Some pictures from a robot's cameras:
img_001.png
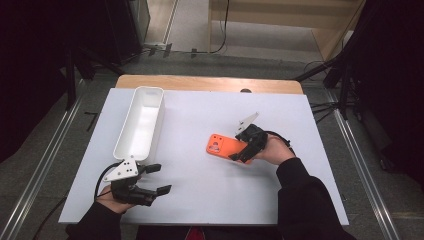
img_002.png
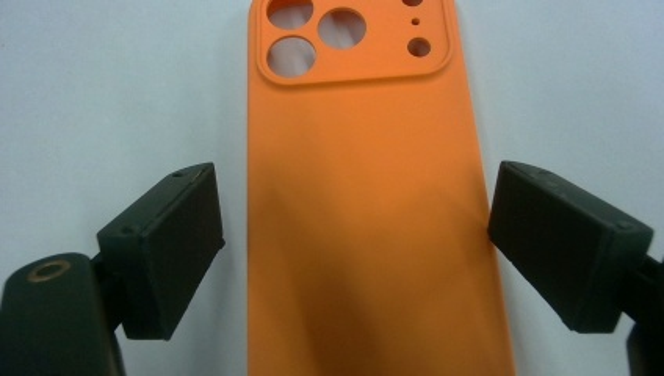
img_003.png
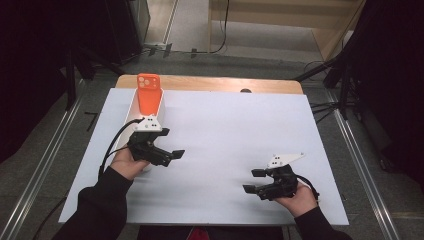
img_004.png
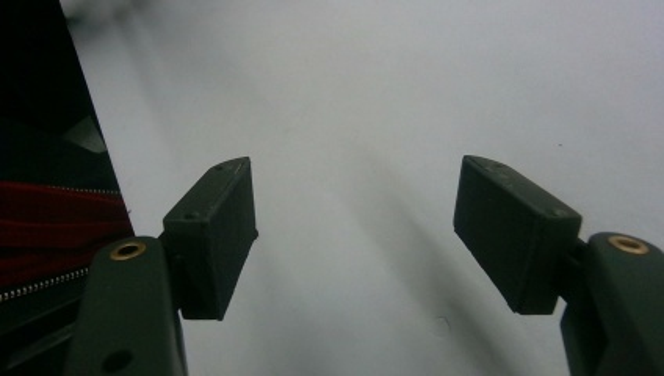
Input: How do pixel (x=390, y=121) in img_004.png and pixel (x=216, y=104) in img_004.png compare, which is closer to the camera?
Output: It's pixel (x=390, y=121) in img_004.png.
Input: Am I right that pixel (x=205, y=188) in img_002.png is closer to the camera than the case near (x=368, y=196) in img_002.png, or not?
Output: Yes
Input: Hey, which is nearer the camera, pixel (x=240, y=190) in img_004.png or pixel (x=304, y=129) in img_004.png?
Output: Pixel (x=240, y=190) in img_004.png, it seems.
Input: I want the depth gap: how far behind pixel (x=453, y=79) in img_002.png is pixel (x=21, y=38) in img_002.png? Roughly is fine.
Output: By about 28 mm.
